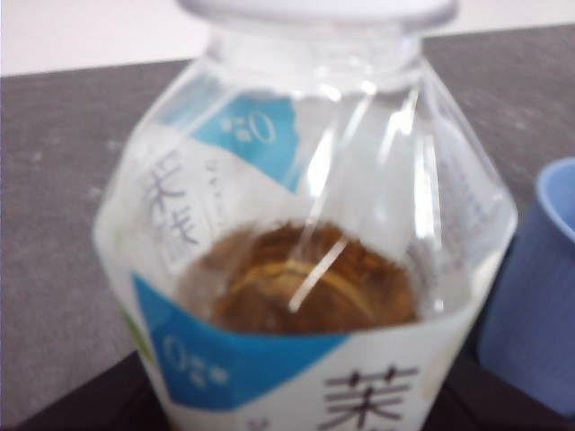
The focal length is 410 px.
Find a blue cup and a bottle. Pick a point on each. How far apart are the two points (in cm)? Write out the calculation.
Blue cup: at (526, 345), depth ≈ 18.3 cm
Bottle: at (274, 267), depth ≈ 22.5 cm
Offset in the image plane ≈ 11.8 cm
Depth offset = 22.5 - 18.3 = 4.2 cm
Straight-line distance = sqrt(offset in the image plane^2 + depth offset^2) = sqrt(11.8^2 + 4.2^2) = 12.5 cm
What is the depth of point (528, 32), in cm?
68.2
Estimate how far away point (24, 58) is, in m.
0.479
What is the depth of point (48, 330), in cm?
23.9
